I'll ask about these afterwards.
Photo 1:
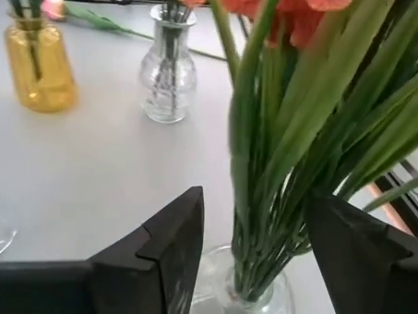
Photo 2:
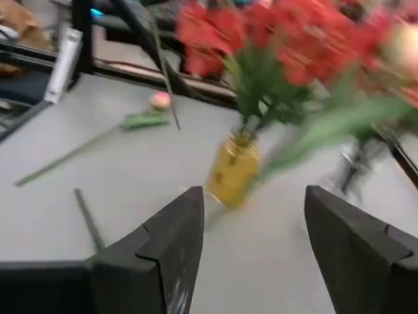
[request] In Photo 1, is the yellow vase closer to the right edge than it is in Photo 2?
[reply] no
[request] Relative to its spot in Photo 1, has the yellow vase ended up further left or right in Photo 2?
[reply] right
